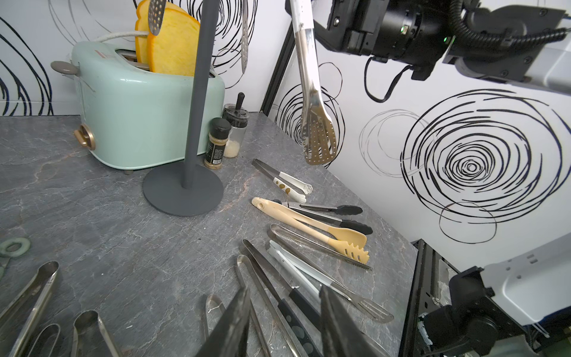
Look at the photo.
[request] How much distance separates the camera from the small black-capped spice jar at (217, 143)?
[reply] around 420mm
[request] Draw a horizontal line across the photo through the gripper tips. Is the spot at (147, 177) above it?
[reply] yes
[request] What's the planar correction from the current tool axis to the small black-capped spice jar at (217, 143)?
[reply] left by 139mm and down by 37mm
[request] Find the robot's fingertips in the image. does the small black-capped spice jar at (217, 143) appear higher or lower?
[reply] higher
